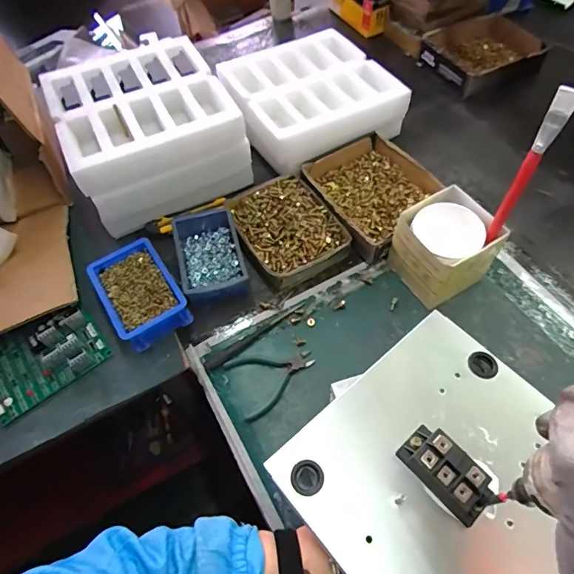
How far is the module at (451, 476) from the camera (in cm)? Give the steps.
Edge pixels: (411, 435), (484, 508)
Actual size parallel to the image plane ~ 9.0 cm
Size in the image = sqrt((484 - 411)**2 + (508 - 435)**2) = 103 px
Focal length ~ 410 px
Depth = focal length * actual size / size in the image = 410 * 9.0 / 103 = 35.8 cm
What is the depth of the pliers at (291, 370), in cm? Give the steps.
Edge pixels: (310, 351), (245, 421)
Actual size parallel to the image plane ~ 12.6 cm
Size in the image = sqrt((310 - 245)**2 + (421 - 351)**2) = 96 px
Depth = focal length * actual size / size in the image = 410 * 12.6 / 96 = 53.8 cm
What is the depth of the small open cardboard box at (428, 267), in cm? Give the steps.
Edge pixels: (404, 283), (481, 206)
Actual size parallel to the image plane ~ 15.5 cm
Size in the image = sqrt((481 - 404)**2 + (283 - 206)**2) = 109 px
Depth = focal length * actual size / size in the image = 410 * 15.5 / 109 = 58.3 cm
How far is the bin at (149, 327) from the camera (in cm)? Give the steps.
Edge pixels: (117, 250), (162, 337)
Actual size parallel to the image plane ~ 14.4 cm
Size in the image = sqrt((162 - 117)**2 + (337 - 250)**2) = 98 px
Depth = focal length * actual size / size in the image = 410 * 14.4 / 98 = 60.2 cm
